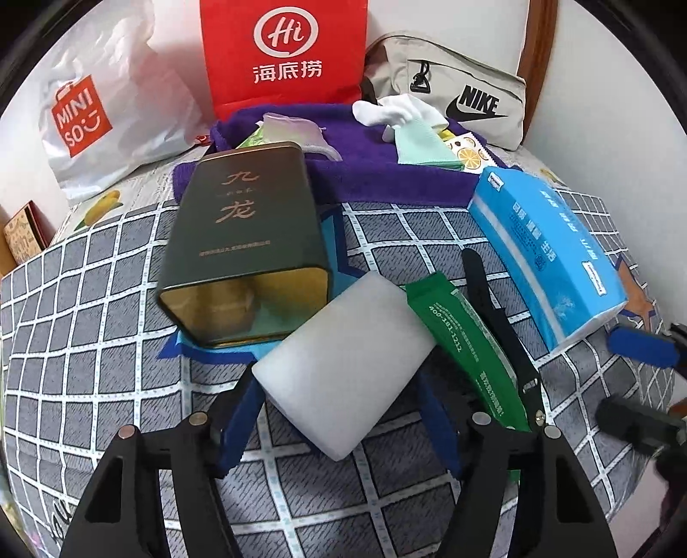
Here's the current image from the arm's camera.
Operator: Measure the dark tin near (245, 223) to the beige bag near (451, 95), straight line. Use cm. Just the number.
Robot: 41.4
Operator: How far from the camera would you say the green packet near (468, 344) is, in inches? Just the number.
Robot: 4.9
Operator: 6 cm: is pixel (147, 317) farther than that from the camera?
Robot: yes
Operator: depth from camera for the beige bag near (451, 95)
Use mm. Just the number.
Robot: 301
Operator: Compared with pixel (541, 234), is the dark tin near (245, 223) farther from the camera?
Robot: no
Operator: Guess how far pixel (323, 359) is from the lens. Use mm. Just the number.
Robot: 102
